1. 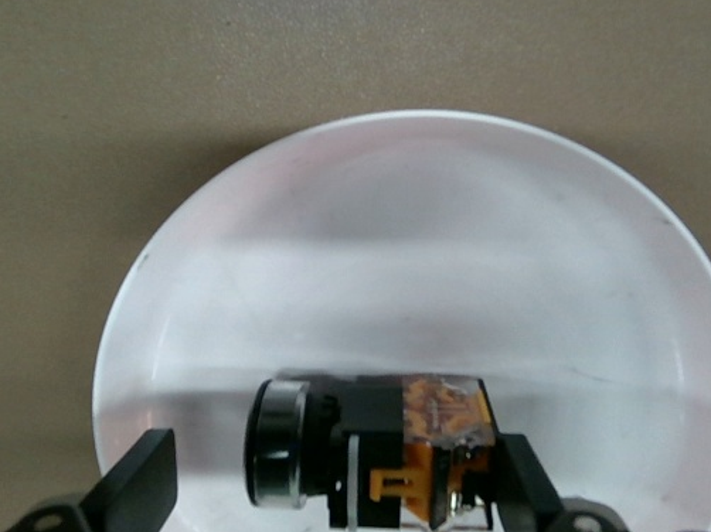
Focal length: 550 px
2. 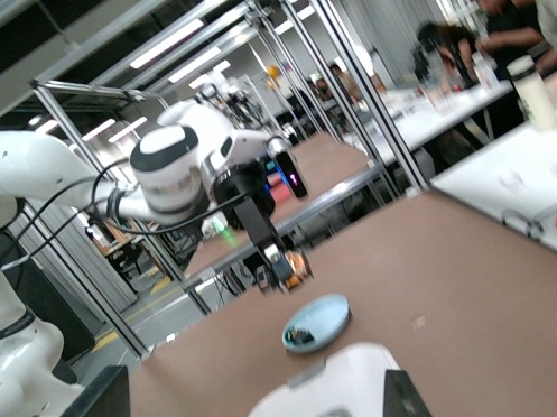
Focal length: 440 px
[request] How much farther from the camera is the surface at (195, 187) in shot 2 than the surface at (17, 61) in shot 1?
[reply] 47.4 cm
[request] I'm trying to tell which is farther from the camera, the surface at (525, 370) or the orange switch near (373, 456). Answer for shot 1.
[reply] the surface at (525, 370)
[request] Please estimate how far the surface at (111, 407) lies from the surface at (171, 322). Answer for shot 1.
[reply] 2.9 cm
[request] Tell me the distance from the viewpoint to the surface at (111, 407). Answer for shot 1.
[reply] 16.0 cm
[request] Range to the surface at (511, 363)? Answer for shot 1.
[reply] 16.6 cm
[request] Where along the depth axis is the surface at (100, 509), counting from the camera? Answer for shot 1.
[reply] 11.8 cm
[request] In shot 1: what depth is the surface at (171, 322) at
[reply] 16.2 cm
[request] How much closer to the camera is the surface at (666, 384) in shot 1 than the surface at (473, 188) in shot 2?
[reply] 105.6 cm
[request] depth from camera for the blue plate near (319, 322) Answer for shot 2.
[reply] 102.7 cm
